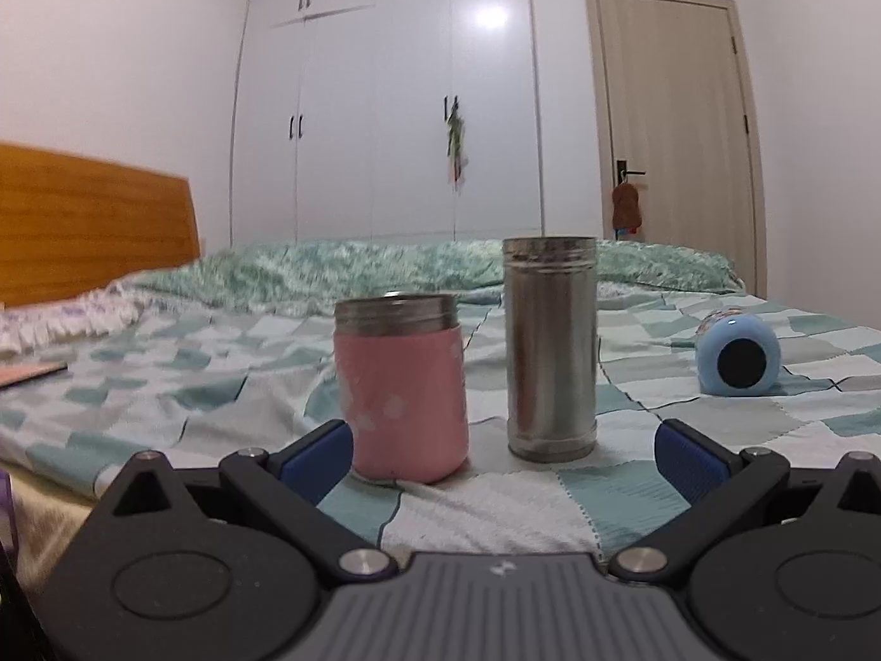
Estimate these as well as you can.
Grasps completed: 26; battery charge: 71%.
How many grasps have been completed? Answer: A total of 26 grasps have been completed.
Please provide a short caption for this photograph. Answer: Gripper facing two metal-rimmed containers on a bed
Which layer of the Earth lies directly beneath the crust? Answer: The mantle lies directly beneath the Earth's crust.
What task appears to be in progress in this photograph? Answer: The gripper appears to be approaching the containers in front of it, possibly to pick one up.
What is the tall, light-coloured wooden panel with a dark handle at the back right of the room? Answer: It is a door.
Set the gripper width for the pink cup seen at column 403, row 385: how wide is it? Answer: about 7.6 centimetres
